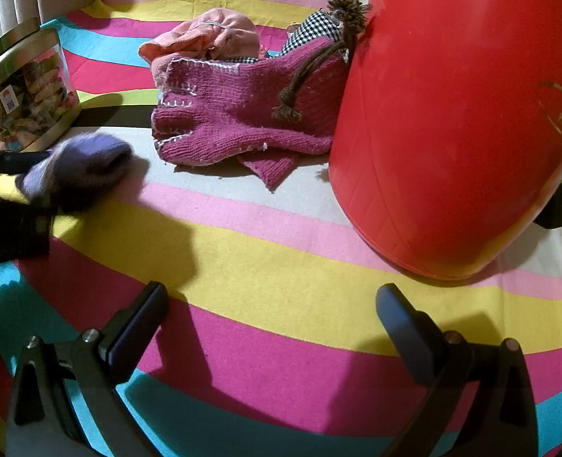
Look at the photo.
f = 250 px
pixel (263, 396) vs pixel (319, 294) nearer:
pixel (263, 396)
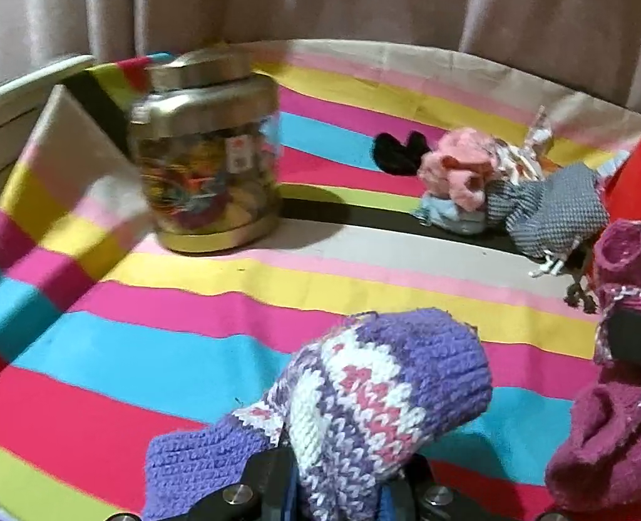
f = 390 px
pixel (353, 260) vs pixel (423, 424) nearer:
pixel (423, 424)
